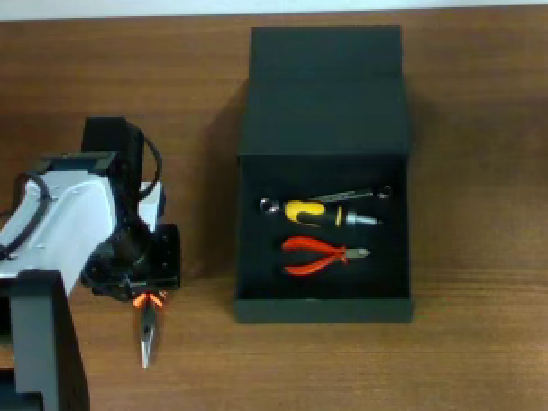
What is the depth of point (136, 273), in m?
0.85
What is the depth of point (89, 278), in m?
0.86
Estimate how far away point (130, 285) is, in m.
0.86
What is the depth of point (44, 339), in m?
0.51
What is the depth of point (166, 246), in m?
0.87
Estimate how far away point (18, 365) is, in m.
0.51
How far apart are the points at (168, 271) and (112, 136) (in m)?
0.16
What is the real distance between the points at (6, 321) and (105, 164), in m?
0.19
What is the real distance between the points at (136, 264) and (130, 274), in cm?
2.1
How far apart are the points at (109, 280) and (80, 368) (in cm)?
32.0
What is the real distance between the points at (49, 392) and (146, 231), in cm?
34.2
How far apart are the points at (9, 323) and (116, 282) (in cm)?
31.5
